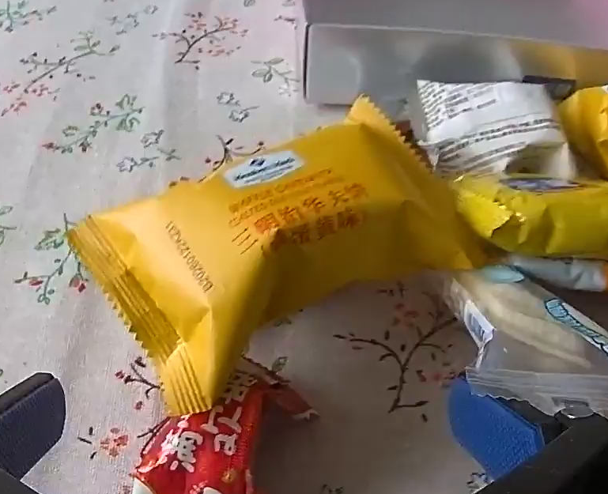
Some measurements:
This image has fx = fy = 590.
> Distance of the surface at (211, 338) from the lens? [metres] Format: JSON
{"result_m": 0.158}
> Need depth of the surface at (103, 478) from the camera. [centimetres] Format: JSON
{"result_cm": 17.8}
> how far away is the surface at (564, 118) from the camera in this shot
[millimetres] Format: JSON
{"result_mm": 258}
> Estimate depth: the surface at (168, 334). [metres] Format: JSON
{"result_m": 0.165}
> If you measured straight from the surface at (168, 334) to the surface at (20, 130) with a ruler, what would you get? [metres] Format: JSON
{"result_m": 0.174}
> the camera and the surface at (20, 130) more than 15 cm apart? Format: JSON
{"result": true}
